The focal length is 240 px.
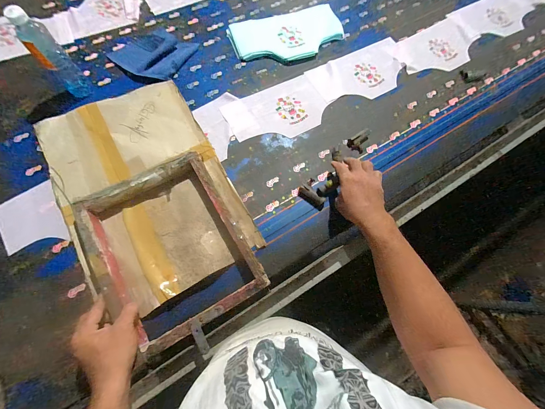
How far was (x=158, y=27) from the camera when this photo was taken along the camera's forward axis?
71.4 centimetres

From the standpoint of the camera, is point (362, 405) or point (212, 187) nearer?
point (362, 405)

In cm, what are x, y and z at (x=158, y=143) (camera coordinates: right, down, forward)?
(-27.6, -14.7, 57.0)

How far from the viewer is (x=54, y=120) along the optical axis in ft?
1.940

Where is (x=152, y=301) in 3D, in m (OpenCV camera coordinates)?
(-0.227, 0.183, 0.447)

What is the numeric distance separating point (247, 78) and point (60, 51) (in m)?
0.430

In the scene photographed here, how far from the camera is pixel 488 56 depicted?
74.4 cm

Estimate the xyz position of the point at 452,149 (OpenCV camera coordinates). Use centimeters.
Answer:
(48.7, -14.8, 63.7)

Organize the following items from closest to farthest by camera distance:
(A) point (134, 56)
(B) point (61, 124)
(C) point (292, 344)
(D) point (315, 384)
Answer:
(D) point (315, 384)
(C) point (292, 344)
(B) point (61, 124)
(A) point (134, 56)

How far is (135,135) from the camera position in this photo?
1.876ft

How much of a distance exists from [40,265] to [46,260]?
0.014 meters

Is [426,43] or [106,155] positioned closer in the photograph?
[106,155]

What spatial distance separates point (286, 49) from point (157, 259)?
66.5 centimetres

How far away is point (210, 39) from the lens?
711 mm

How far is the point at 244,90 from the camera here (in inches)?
25.51

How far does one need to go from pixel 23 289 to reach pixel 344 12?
1.136 m

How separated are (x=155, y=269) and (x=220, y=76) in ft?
1.741

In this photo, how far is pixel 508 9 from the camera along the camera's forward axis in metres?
0.831

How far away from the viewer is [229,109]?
0.620 meters

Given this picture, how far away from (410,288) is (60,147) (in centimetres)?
79.4

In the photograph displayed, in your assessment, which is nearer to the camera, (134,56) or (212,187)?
(212,187)

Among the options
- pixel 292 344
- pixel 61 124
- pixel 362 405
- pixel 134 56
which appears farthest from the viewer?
pixel 134 56

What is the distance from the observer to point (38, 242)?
0.491 m
